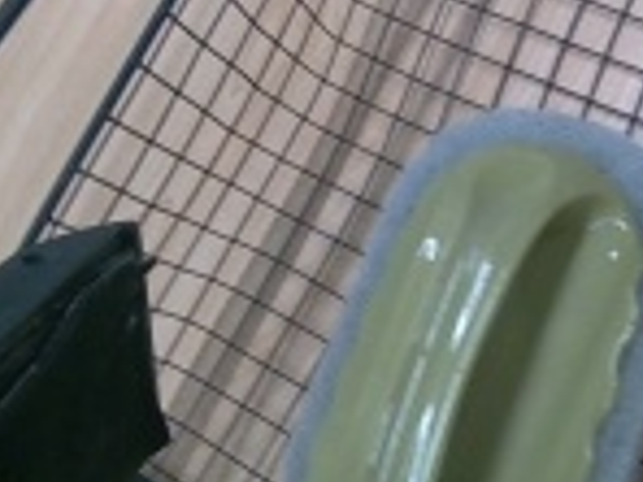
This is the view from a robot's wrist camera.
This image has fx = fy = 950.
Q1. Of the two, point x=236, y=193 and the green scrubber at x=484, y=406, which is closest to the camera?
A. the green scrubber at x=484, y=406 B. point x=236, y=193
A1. A

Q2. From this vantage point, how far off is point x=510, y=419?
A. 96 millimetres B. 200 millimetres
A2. B

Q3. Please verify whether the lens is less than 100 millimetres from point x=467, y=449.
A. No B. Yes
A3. A

